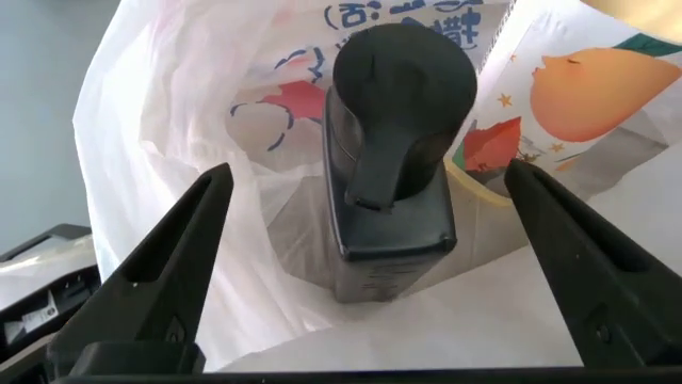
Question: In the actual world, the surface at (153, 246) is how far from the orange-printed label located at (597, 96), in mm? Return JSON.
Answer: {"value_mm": 144}

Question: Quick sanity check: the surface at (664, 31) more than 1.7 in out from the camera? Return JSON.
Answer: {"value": true}

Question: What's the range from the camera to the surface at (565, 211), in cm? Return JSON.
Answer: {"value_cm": 9.0}

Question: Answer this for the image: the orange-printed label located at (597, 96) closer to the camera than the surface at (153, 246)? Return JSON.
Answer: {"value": false}

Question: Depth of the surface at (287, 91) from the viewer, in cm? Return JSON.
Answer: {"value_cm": 22.5}

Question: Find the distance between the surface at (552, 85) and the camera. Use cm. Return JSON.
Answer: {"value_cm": 12.2}

